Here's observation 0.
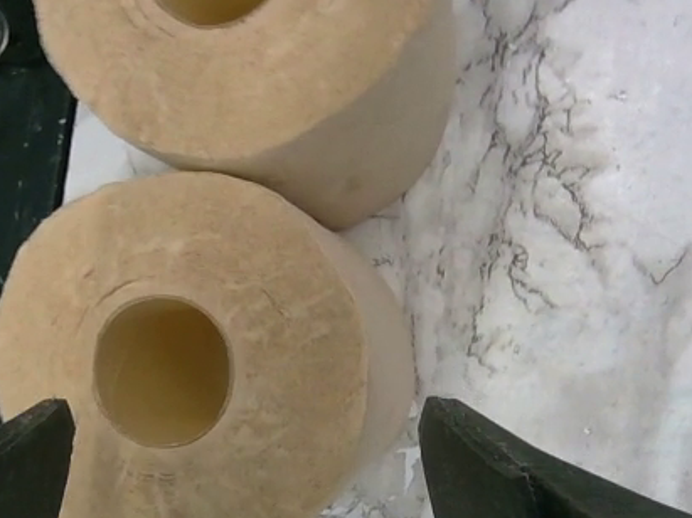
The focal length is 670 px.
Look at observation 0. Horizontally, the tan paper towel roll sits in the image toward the left.
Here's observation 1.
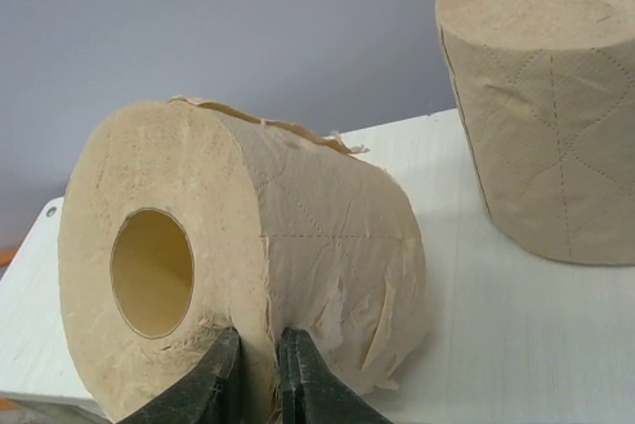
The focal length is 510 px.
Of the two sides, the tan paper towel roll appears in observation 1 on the left.
